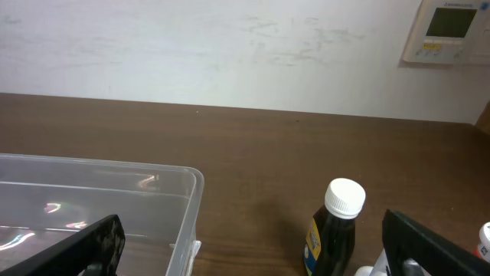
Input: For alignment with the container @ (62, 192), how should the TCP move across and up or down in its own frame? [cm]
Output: Aligning the claw with the container @ (62, 192) in the gripper's own frame takes 18.8cm to the left and 8.7cm down.
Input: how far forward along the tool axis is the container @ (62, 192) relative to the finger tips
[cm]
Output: 13.5cm more.
